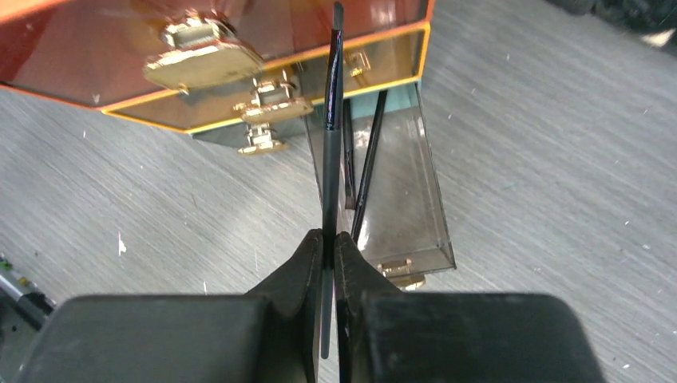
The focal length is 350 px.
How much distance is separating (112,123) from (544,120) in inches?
15.43

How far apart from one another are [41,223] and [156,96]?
309 mm

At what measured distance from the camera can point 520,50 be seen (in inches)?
10.52

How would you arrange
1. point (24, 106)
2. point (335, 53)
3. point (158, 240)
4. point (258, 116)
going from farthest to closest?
1. point (24, 106)
2. point (158, 240)
3. point (258, 116)
4. point (335, 53)

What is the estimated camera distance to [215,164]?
32.0cm

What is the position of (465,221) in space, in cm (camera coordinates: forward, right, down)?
(27.8, 10.5, 2.1)

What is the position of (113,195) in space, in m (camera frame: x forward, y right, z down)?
(0.342, -0.220, -0.001)

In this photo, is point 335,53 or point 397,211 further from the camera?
point 397,211

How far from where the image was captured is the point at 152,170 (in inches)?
13.11

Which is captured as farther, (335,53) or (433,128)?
(433,128)

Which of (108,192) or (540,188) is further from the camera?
(108,192)

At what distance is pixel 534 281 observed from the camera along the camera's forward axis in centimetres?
26.9

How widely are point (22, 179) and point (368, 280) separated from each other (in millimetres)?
440

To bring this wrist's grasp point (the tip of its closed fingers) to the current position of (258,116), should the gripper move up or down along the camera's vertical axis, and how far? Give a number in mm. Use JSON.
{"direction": "up", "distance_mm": 62}

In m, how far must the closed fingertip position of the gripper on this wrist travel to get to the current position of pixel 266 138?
0.138

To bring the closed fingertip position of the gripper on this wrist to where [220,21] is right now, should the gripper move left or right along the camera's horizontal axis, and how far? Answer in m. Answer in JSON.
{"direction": "left", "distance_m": 0.034}

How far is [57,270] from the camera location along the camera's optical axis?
0.357 metres

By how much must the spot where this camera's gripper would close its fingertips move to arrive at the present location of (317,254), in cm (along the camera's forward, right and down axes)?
(-3.6, -0.3, 0.1)

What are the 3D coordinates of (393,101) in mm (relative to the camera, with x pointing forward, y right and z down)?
(285, 49, -78)

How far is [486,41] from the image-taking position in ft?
0.892

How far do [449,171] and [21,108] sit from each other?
43.8cm

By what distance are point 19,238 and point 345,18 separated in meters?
0.432

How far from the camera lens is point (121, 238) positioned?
0.341 meters

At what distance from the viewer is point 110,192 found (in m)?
0.343

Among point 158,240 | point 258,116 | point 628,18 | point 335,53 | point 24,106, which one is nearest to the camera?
point 335,53

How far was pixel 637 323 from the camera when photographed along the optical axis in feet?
0.838

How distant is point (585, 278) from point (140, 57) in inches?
12.52
